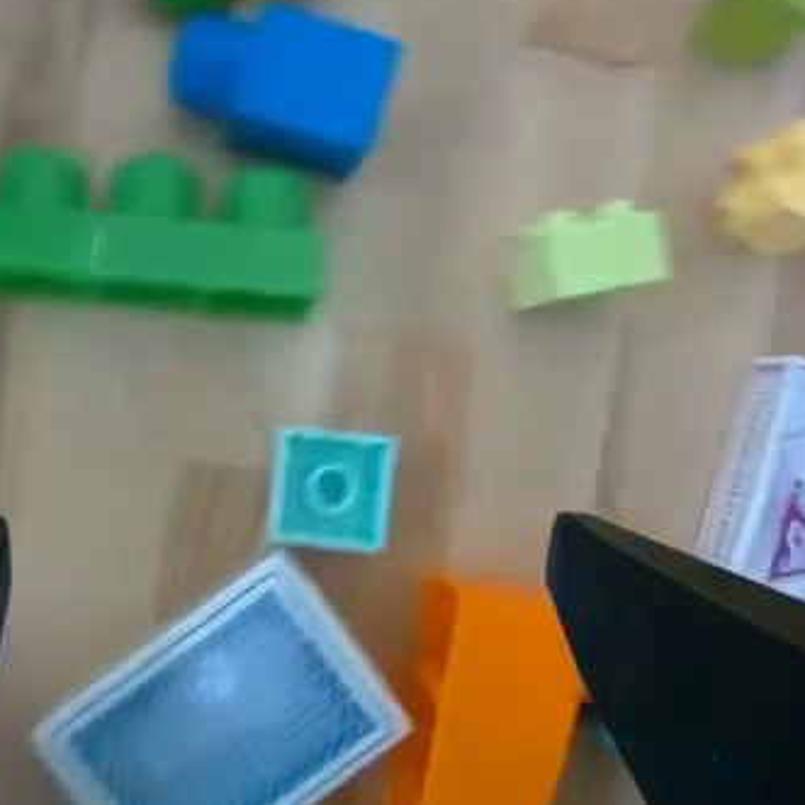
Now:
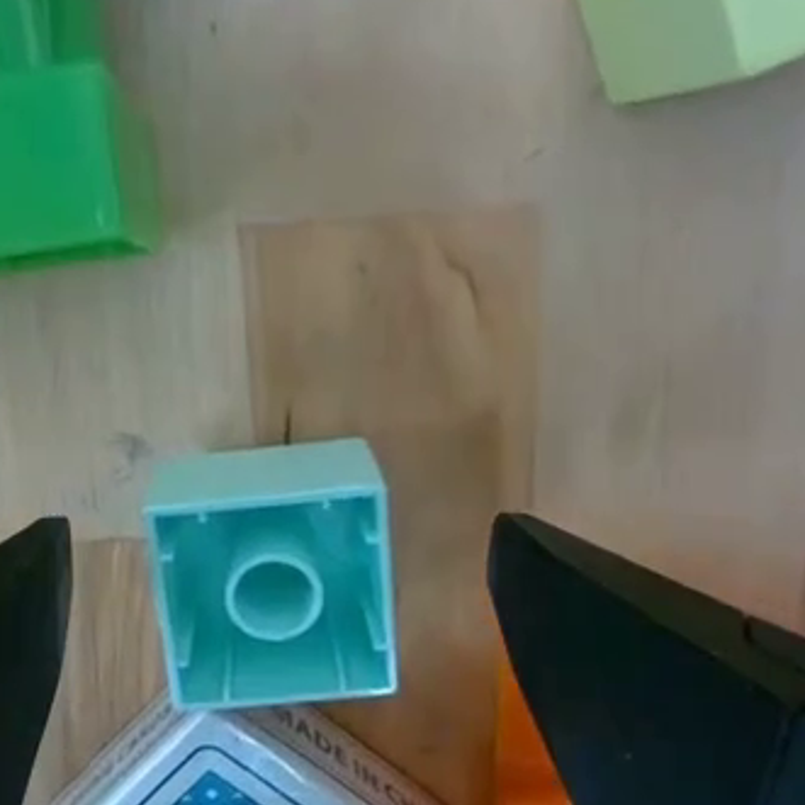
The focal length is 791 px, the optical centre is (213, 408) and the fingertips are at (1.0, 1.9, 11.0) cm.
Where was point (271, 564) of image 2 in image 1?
[330, 476]
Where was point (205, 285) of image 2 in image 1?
[322, 346]
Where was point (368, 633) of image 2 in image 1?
[371, 522]
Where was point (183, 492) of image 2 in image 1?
[298, 429]
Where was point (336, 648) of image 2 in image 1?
[353, 527]
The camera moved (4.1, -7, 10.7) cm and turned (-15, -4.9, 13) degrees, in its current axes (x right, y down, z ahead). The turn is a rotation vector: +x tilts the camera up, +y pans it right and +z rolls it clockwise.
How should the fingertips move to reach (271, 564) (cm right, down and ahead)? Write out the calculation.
In image 1: (330, 476)
Lens distortion: small
Without the rotation = (330, 476) rotated by (15, 4.9, -13) degrees = (391, 231)
Parallax in y = 231 − 564 = -333 px
Pixels from centre = 231 − 408 = -177 px
Depth = (focal length × move down − pixels from centre × move ahead) / parallax = (791 × (-7) − (-177) × 10.7) / (-333) = (-5537 − (-1893.9)) / (-333) = -3643.1 / (-333) = 10.9 cm
Right of the camera = (x − centre x) × depth / focal length = (271 − 213) × 10.9 / 791 = 0.8 cm
Down from the camera = (y − centre y) × depth / focal length = (564 − 408) × 10.9 / 791 = 2.1 cm
From the fingertips = (right, down, depth) − fingertips = (0.8, 2.1, 10.9) − (1.0, 1.9, 11.0) = (-0.2, 0.2, -0.1) cm
If I closed now, would that point be between the fingertips? yes
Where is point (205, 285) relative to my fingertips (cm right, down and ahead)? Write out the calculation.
In image 1: (322, 346)
Lens distortion: small
Without the rotation = (322, 346) rotated by (15, 4.9, -13) degrees = (358, 94)
Parallax in y = 94 − 285 = -191 px
Pixels from centre = 94 − 408 = -314 px
Depth = (focal length × move down − pixels from centre × move ahead) / parallax = (791 × (-7) − (-314) × 10.7) / (-191) = (-5537 − (-3359.8)) / (-191) = -2177.2 / (-191) = 11.4 cm
Right of the camera = (x − centre x) × depth / focal length = (205 − 213) × 11.4 / 791 = -0.1 cm
Down from the camera = (y − centre y) × depth / focal length = (285 − 408) × 11.4 / 791 = -1.8 cm
From the fingertips = (right, down, depth) − fingertips = (-0.1, -1.8, 11.4) − (1.0, 1.9, 11.0) = (-1.1, -3.7, 0.4) cm
If I closed now, would that point be between the fingertips? no
